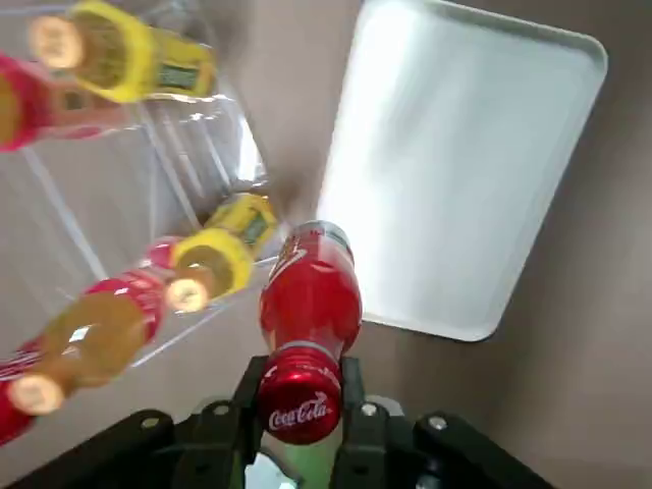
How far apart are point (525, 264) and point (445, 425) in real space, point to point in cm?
45.9 cm
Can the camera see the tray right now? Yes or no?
yes
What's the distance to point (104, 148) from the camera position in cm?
47.2 cm
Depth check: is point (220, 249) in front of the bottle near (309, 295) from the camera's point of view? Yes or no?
no
